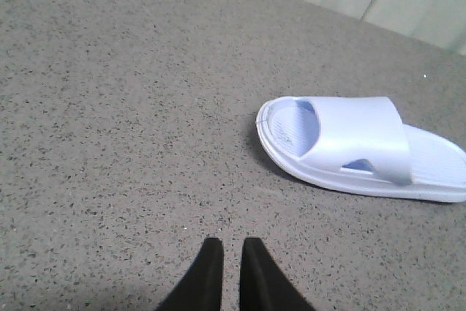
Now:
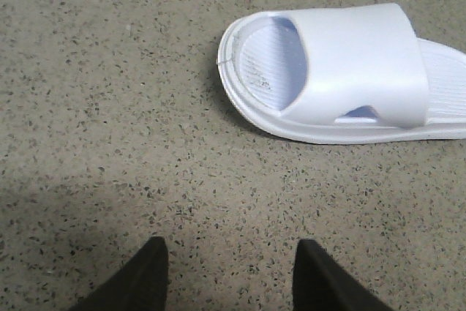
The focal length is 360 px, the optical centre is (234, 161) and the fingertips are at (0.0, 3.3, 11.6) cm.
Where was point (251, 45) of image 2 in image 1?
[280, 116]
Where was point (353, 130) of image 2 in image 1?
[356, 180]
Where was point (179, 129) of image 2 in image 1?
[225, 165]
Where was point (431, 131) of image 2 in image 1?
[420, 191]
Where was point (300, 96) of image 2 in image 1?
[314, 147]
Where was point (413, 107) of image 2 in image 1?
[400, 162]
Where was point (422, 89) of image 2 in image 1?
[406, 153]
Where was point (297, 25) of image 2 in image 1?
[314, 105]
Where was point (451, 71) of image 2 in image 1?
[436, 150]
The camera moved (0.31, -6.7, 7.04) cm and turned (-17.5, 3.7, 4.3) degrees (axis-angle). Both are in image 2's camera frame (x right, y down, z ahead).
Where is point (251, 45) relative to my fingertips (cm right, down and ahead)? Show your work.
Same point in image 1: (280, 116)
Lens distortion: small
With the camera's turn undone = (280, 116) rotated by (17.5, -3.7, -4.3) degrees = (251, -6)
Shift in y = -6 - 45 = -51 px
Pixels from centre = -6 - 161 = -167 px
Depth = (focal length * move down - pixels from centre * move ahead) / shift = (360 * (-6.7) - (-167) * 7.04) / (-51) = (-2412 - (-1175.68)) / (-51) = -1236.32 / (-51) = 24.2 cm
Right of the camera = (x - centre x) * depth / focal length = (251 - 234) * 24.2 / 360 = 1.1 cm
Down from the camera = (y - centre y) * depth / focal length = (45 - 161) * 24.2 / 360 = -7.8 cm
From the fingertips = (right, down, depth) - fingertips = (1.1, -7.8, 24.2) - (0.0, 3.3, 11.6) = (1.1, -11.1, 12.6) cm
Between the fingers? no
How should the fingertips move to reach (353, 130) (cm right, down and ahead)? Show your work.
Same point in image 1: (356, 180)
Lens distortion: small
With the camera's turn undone = (356, 180) rotated by (17.5, -3.7, -4.3) degrees = (331, 60)
Shift in y = 60 - 130 = -70 px
Pixels from centre = 60 - 161 = -101 px
Depth = (focal length * move down - pixels from centre * move ahead) / shift = (360 * (-6.7) - (-101) * 7.04) / (-70) = (-2412 - (-711.04)) / (-70) = -1700.96 / (-70) = 24.3 cm
Right of the camera = (x - centre x) * depth / focal length = (353 - 234) * 24.3 / 360 = 8.0 cm
Down from the camera = (y - centre y) * depth / focal length = (130 - 161) * 24.3 / 360 = -2.1 cm
From the fingertips = (right, down, depth) - fingertips = (8.0, -2.1, 24.3) - (0.0, 3.3, 11.6) = (8.0, -5.4, 12.7) cm
Between the fingers? no
